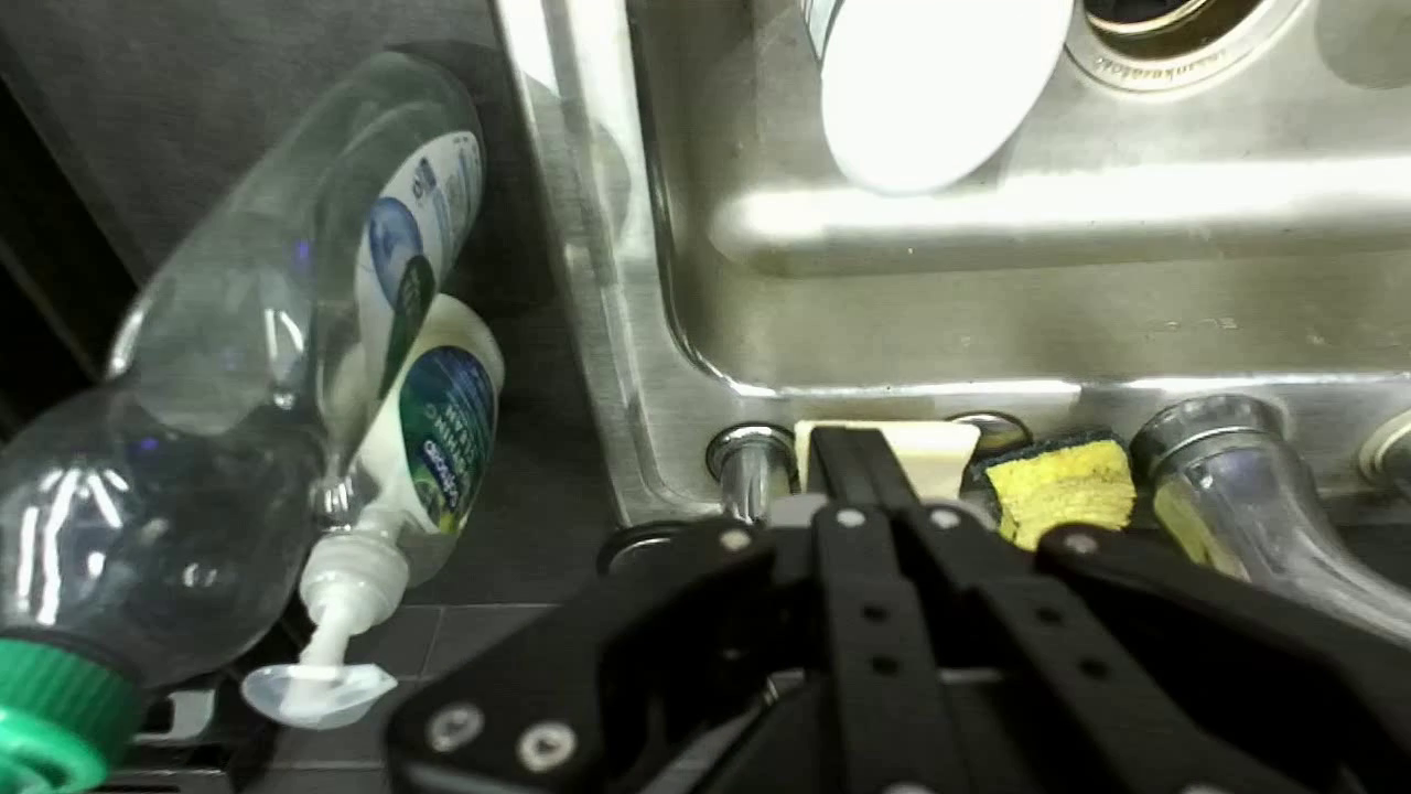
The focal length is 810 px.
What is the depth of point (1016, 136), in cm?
41.3
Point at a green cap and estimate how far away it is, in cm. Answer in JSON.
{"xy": [71, 704], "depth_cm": 12.8}
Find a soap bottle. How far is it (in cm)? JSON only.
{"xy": [423, 453], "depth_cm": 28.4}
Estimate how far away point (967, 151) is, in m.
0.197
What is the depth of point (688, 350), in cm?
35.0
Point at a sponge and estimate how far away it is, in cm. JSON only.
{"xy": [1061, 481], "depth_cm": 35.8}
